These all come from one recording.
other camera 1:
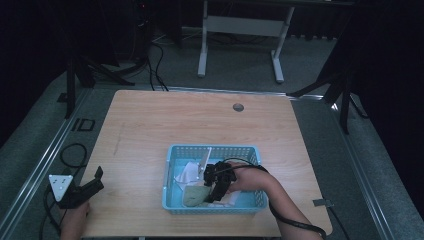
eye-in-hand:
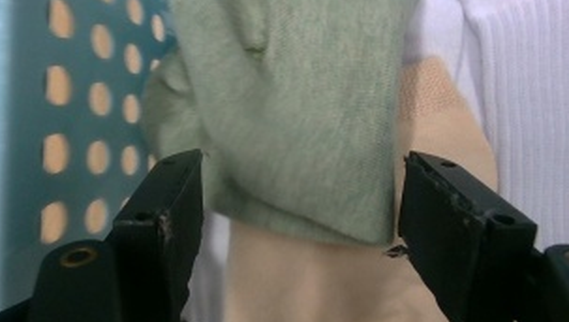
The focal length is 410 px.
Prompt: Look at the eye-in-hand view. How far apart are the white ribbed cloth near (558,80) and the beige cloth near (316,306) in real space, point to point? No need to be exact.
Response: 10 centimeters

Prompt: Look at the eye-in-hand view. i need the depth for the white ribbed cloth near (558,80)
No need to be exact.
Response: 13 centimeters

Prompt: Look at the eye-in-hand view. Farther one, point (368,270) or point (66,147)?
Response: point (368,270)

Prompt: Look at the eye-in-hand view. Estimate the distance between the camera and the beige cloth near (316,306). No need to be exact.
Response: 12 centimeters

